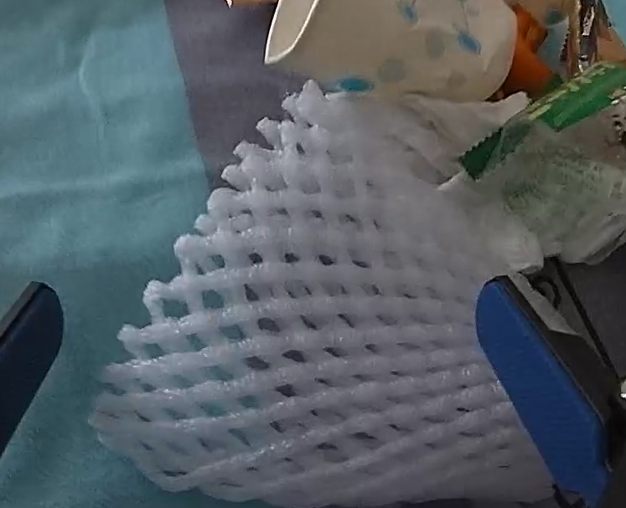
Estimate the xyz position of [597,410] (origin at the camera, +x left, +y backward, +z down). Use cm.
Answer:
(-4.5, -7.1, 2.7)

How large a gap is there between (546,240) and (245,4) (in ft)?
0.514

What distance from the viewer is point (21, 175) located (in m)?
0.137

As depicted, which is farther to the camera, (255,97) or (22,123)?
(255,97)

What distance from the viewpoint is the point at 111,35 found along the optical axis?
0.583ft

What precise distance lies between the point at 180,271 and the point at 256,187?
3.0cm

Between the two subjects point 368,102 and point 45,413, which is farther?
point 368,102

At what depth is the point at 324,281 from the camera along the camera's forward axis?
0.406 feet

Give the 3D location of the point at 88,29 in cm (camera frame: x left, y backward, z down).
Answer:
(9.0, -17.7, -8.7)

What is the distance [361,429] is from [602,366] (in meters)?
0.053

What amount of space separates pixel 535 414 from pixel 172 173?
0.118m

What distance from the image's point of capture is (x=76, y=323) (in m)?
0.121

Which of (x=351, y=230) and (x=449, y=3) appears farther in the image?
(x=449, y=3)

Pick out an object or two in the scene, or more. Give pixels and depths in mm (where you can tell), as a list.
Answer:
- green snack wrapper (582, 134): 131 mm
- white foam fruit net (313, 369)

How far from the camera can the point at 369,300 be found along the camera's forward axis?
0.125 metres

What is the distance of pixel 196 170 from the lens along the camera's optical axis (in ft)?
0.498

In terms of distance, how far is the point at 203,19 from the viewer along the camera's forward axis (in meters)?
0.193

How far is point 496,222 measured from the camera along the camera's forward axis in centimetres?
15.0
